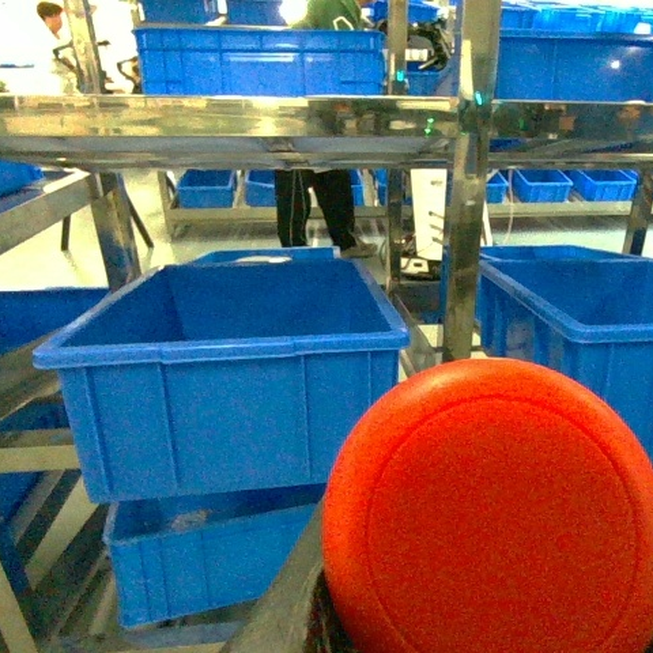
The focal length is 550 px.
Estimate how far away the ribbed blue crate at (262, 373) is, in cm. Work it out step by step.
True span ≈ 31.9 cm
Edges: (63, 390), (398, 362)
Apparent span = √((398 − 63)² + (390 − 362)²) = 336 px
Depth = focal length × true span / apparent span = 550 × 31.9 / 336 = 52.2 cm
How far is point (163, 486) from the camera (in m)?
0.561
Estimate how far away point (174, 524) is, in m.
1.121
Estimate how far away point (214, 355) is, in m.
0.513
